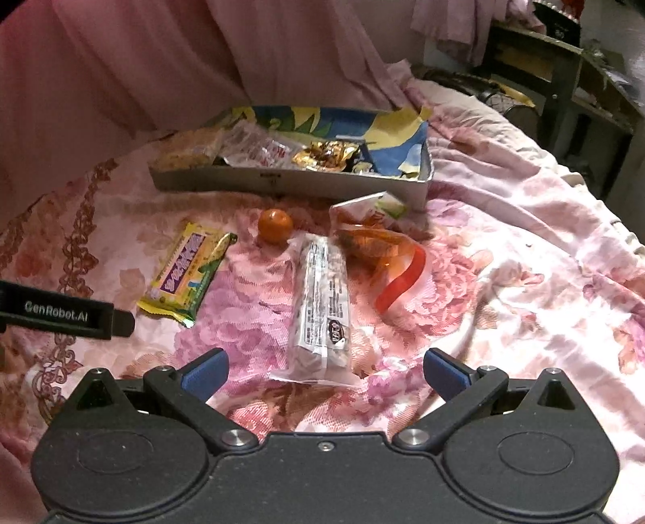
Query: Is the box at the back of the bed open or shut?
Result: Open
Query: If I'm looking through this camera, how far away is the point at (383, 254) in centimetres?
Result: Roughly 24.6 centimetres
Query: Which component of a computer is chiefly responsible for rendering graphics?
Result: The graphics processing unit
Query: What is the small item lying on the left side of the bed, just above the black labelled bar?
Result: A yellow and green wrapped snack
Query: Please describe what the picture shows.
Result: A black robotic gripper is positioned over a bed with a pink floral cover, on which lie several wrapped packets, a small orange ball and a shallow box containing more packets.
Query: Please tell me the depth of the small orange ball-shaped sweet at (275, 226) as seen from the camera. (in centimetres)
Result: Roughly 27.8 centimetres
